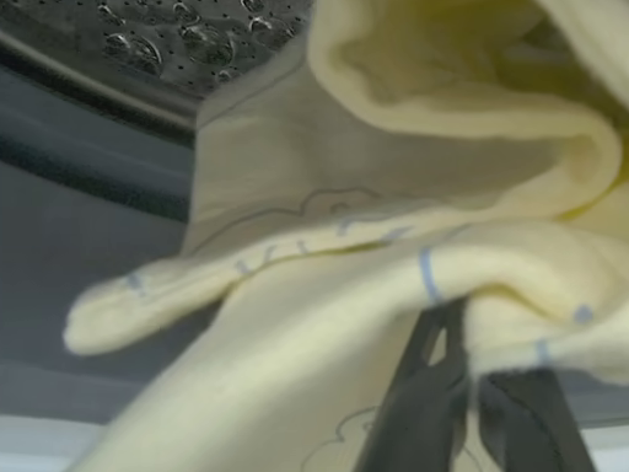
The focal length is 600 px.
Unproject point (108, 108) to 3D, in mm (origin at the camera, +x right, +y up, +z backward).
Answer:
(-55, 35, -181)

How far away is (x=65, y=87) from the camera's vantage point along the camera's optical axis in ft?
0.579

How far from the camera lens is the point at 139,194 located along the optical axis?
0.175 m

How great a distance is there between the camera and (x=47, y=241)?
0.490 feet

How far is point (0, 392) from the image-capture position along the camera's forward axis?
131mm

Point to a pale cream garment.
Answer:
[525,141]

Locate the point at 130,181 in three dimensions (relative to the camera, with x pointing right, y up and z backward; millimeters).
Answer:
(-47, 15, -175)

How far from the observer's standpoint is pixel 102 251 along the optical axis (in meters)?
0.156

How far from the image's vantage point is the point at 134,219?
0.168m

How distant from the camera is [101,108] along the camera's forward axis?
18.0 cm

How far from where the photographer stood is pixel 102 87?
184mm
